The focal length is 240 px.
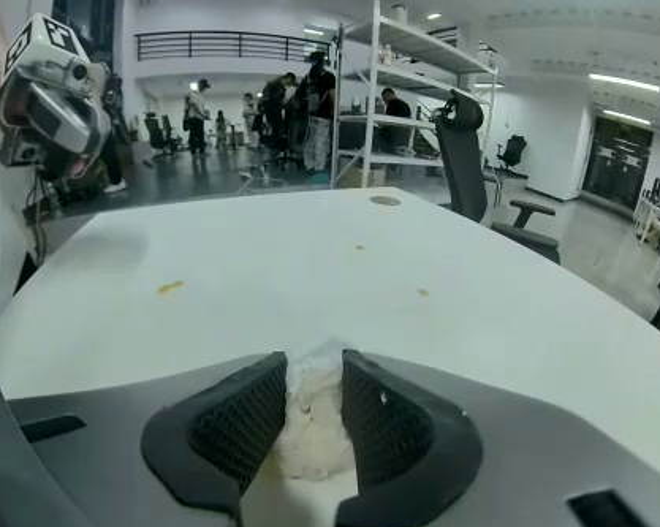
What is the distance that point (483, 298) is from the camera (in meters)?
0.194

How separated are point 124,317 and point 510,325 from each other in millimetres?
295

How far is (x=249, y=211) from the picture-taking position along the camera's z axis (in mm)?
347

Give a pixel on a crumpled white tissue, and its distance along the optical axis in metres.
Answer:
[311, 434], 0.105 metres

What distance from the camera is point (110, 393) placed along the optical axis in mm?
98

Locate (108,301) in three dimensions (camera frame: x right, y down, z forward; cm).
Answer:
(-18.2, 3.6, 15.4)

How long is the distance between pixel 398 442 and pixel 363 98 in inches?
96.65

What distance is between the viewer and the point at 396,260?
9.61 inches

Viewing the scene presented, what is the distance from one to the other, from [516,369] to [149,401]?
219 millimetres

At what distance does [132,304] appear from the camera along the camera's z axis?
156 millimetres

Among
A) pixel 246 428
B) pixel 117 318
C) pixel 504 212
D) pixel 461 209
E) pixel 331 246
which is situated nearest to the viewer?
pixel 246 428

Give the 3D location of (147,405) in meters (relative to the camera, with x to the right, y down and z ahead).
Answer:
(-0.095, 0.079, 0.100)

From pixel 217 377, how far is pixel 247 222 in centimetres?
22.7

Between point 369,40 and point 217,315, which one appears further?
point 369,40

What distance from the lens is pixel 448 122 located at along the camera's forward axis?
0.847 meters

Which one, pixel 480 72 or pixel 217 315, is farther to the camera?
pixel 480 72

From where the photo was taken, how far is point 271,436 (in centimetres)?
9.9

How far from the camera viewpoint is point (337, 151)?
238.1cm
